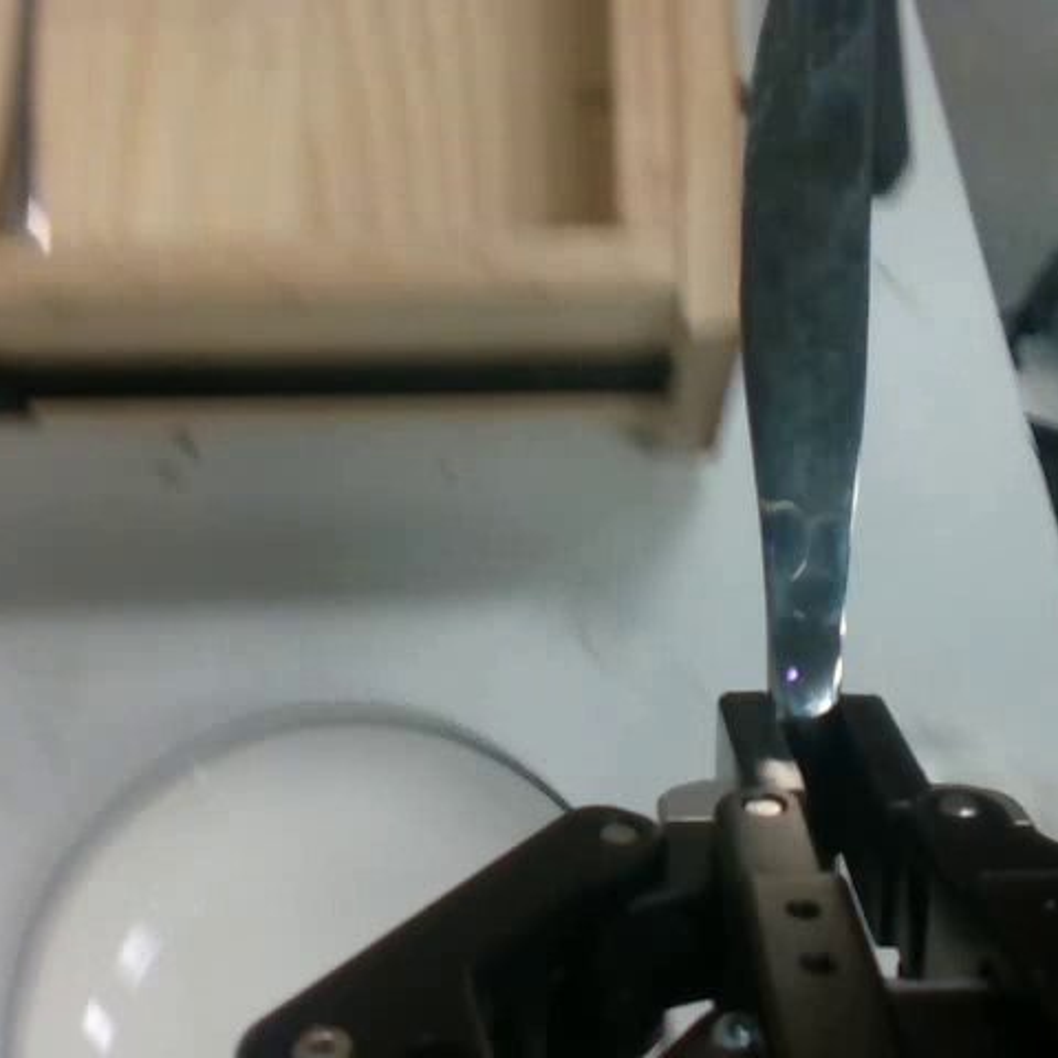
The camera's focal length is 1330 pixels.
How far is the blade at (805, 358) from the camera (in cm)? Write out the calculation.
True size ≈ 1.6 cm
Edges: (743, 358), (865, 358)
Size in pixels = 865 - 743 = 122 px
Depth = focal length * true size / size in pixels = 1330 * 1.6 / 122 = 17.4 cm
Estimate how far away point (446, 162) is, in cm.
45.2
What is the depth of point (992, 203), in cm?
115.7
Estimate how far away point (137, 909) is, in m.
0.379
